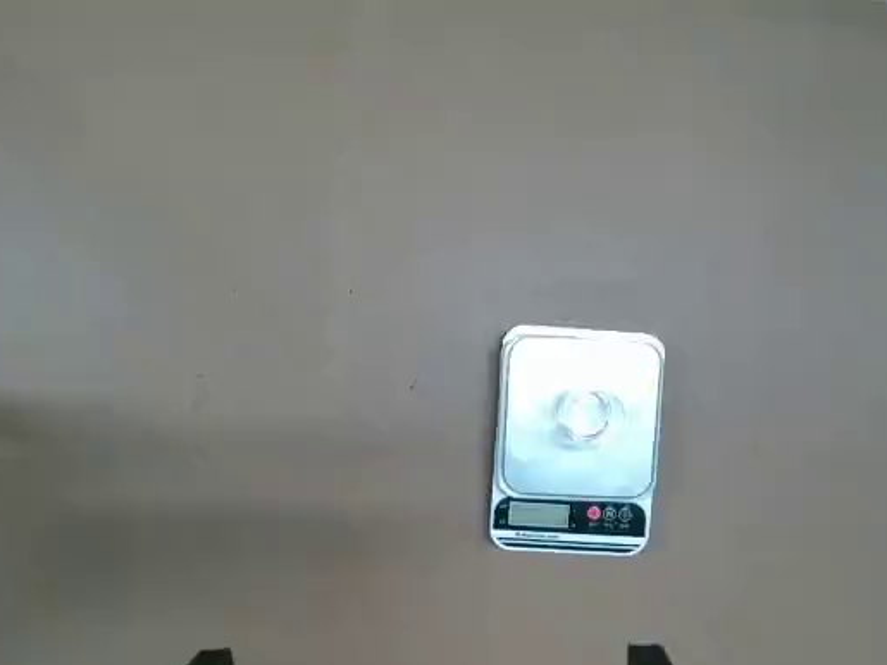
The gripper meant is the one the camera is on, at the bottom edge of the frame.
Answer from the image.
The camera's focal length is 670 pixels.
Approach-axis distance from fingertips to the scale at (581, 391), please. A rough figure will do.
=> 43 centimeters in the pointing direction.
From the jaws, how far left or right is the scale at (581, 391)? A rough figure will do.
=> About 10 centimeters to the right.
